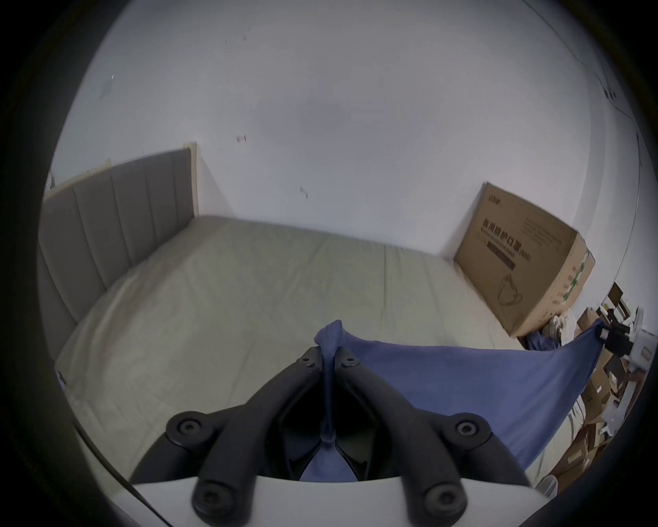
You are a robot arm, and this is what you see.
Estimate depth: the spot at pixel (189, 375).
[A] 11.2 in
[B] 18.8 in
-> A
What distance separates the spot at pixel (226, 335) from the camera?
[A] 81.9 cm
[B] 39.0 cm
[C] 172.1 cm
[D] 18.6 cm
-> B
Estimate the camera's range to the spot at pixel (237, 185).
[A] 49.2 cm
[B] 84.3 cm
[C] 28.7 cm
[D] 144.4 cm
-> B
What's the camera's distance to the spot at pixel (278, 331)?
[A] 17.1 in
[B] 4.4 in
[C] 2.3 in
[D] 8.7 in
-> A
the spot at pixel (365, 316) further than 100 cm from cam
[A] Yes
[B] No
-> B
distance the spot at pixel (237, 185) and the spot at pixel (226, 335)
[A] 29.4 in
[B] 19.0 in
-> A
